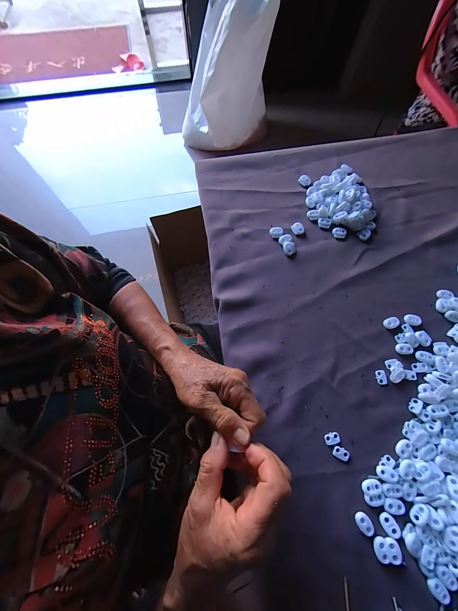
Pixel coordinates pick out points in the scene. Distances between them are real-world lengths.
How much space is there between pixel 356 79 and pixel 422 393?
1614mm

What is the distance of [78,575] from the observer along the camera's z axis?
14.6 centimetres

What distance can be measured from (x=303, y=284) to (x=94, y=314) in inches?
11.13

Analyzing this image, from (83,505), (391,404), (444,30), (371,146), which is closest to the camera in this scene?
(83,505)

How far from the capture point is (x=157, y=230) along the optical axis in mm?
742

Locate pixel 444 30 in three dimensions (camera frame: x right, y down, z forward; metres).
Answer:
(0.480, -0.615, 0.519)

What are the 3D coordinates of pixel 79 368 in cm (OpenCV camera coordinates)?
(-12.0, 5.1, 18.7)

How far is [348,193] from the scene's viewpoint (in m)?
0.385

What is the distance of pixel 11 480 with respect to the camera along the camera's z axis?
0.444ft

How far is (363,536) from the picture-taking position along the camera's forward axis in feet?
0.847

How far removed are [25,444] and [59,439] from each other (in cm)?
2.1

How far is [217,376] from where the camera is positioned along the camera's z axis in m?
0.224

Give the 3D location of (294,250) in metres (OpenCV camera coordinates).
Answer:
(0.105, -0.089, 0.374)

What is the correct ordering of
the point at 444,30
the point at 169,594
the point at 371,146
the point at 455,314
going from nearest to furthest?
the point at 169,594
the point at 455,314
the point at 371,146
the point at 444,30

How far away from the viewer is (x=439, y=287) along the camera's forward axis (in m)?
0.354

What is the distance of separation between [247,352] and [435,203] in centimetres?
42.0

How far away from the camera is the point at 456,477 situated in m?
0.268

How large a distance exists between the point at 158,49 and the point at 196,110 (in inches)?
57.78

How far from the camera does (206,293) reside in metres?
0.897

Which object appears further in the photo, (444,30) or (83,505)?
(444,30)

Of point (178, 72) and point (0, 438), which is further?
point (178, 72)

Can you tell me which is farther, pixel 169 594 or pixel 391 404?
pixel 391 404

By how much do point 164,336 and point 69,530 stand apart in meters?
0.167
